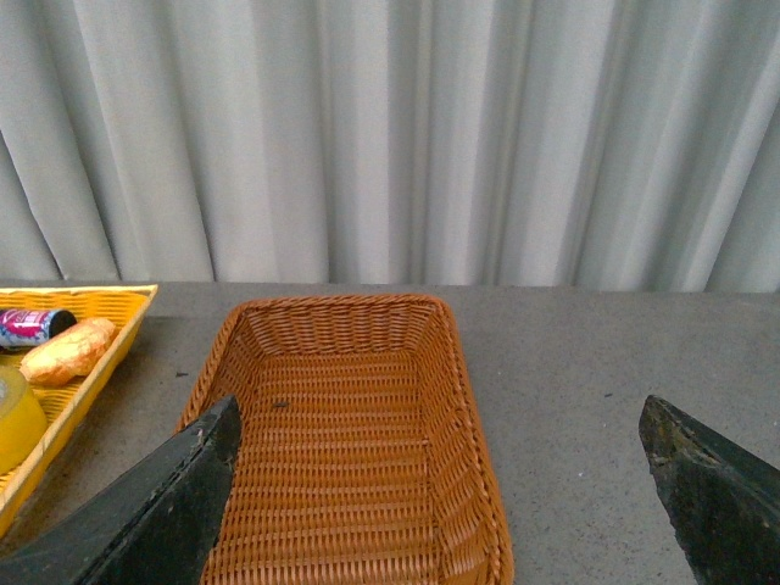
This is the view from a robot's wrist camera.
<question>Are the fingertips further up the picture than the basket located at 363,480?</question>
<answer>yes</answer>
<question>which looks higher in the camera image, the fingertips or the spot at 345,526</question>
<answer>the fingertips</answer>
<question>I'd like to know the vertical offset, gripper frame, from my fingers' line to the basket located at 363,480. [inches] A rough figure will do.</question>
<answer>10 down</answer>
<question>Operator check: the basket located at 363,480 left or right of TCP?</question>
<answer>left</answer>
